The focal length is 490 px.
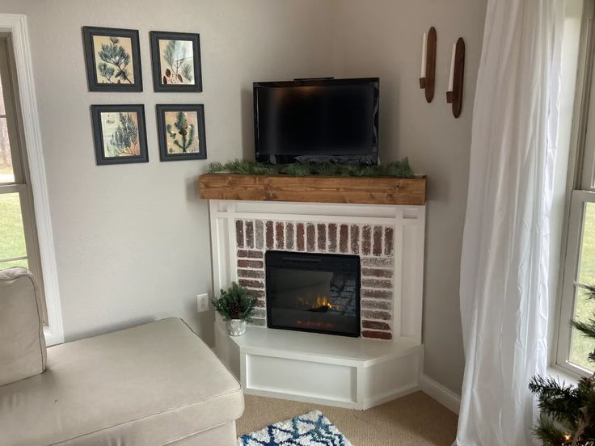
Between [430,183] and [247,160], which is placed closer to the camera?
[430,183]

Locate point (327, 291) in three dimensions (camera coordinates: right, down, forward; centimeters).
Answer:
(18, 41, 298)

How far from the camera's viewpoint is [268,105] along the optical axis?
2.92 m

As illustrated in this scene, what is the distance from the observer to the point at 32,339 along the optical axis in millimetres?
2289

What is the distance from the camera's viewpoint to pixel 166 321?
113 inches

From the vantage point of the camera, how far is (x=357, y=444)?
2.42 m

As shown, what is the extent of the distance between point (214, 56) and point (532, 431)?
2543 millimetres

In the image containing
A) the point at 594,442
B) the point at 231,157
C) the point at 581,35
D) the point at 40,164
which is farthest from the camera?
the point at 231,157

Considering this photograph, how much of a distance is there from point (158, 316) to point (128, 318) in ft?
0.61

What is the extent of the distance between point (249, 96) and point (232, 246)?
94 cm

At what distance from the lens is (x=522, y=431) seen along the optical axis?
208cm

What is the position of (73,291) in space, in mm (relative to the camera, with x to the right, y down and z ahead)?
(-1258, 384, 2770)

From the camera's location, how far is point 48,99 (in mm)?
2549

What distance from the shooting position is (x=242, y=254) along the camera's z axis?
121 inches

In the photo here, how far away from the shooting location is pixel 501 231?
2027 millimetres

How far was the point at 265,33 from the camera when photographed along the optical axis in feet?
9.98

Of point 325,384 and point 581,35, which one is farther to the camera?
point 325,384

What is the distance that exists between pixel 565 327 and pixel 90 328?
249 cm

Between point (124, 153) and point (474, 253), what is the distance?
6.35 ft

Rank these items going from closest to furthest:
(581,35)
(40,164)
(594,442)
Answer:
1. (594,442)
2. (581,35)
3. (40,164)

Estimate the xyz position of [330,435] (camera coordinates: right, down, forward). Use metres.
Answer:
(0.17, 1.07, 2.48)

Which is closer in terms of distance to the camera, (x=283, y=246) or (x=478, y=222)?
(x=478, y=222)

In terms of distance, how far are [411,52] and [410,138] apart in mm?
457
